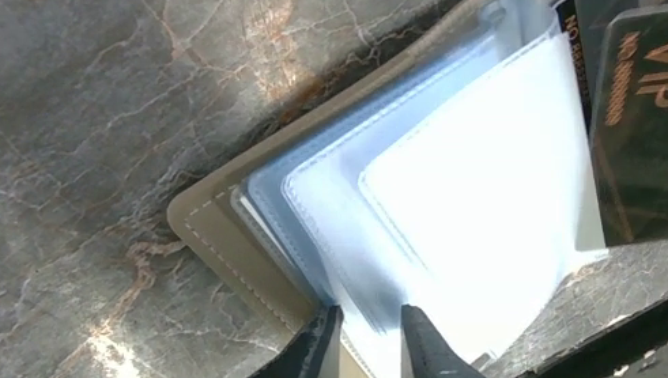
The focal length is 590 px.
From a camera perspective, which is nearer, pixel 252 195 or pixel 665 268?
pixel 252 195

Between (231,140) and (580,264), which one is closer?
(231,140)

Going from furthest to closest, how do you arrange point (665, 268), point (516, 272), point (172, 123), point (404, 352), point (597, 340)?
point (597, 340)
point (665, 268)
point (516, 272)
point (404, 352)
point (172, 123)

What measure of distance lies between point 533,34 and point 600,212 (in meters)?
0.06

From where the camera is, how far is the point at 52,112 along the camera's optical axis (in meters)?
0.10

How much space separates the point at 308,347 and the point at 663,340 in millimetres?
209

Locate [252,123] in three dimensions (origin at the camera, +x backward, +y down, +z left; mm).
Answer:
(-118, -13, 16)

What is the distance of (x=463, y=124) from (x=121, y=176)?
6.8 cm

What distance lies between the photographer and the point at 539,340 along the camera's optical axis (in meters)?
0.20

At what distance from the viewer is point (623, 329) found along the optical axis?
9.62 inches

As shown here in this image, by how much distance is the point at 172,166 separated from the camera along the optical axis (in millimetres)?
116

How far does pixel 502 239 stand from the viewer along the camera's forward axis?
0.15 metres

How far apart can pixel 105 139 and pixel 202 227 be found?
2.6 cm

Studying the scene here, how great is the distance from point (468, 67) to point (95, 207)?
0.08 metres

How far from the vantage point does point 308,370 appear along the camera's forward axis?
10.0 cm

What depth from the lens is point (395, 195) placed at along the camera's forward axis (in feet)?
0.42

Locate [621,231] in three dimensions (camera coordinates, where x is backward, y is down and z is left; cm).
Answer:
(-15.8, 1.2, -8.0)

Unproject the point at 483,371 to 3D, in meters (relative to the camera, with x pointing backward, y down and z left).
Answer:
(-0.199, 0.064, -0.053)

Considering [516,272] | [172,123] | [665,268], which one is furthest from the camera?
[665,268]

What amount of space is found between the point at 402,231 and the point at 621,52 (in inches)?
2.34

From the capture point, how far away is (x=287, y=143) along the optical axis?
4.74 inches

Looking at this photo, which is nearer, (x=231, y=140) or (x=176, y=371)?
(x=231, y=140)

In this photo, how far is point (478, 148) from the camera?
5.04 inches
